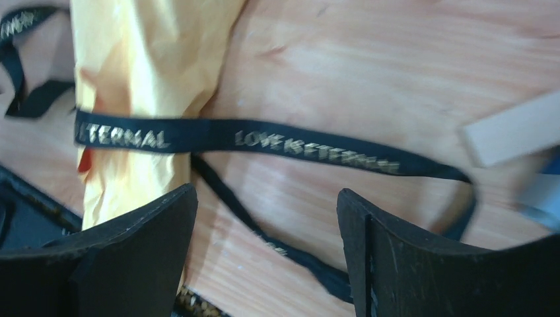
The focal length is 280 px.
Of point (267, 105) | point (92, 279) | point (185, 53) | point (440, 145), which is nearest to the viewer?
point (92, 279)

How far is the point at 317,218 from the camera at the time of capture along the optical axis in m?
0.199

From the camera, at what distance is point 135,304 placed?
8.6 centimetres

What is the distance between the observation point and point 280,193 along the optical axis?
0.209m

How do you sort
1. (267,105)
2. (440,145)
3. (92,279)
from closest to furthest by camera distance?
1. (92,279)
2. (440,145)
3. (267,105)

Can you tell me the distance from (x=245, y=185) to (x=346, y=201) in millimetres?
110

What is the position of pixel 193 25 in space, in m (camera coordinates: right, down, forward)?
(-0.058, -0.091, 0.194)

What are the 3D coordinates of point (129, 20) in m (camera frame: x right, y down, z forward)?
(-0.090, -0.083, 0.171)

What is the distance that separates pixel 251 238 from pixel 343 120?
0.112m

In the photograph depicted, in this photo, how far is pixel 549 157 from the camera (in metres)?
0.153

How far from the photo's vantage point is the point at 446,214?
17.0cm

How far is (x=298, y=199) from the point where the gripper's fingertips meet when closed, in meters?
0.060

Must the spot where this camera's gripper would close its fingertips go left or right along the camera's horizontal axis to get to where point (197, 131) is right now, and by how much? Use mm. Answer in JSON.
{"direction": "left", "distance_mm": 47}

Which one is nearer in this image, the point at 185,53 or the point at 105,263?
the point at 105,263

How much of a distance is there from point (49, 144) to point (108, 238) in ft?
1.026

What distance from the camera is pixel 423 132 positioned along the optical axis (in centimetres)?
17.6

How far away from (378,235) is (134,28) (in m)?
0.176

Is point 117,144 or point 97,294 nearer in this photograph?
point 97,294

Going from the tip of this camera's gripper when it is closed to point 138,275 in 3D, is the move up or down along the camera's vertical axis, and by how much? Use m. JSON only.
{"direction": "down", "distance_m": 0.019}

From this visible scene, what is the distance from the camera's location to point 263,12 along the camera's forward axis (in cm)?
21.9

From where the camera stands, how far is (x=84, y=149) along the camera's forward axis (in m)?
0.215

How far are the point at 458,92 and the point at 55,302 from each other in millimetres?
203

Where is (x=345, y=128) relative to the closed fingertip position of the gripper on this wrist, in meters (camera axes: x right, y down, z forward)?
(0.053, -0.037, 0.044)

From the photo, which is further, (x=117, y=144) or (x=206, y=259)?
(x=206, y=259)

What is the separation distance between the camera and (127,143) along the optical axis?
0.182 m

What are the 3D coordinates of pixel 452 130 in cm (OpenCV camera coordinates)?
(10.6, -1.6, 17.0)

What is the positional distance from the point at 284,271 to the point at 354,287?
102 mm
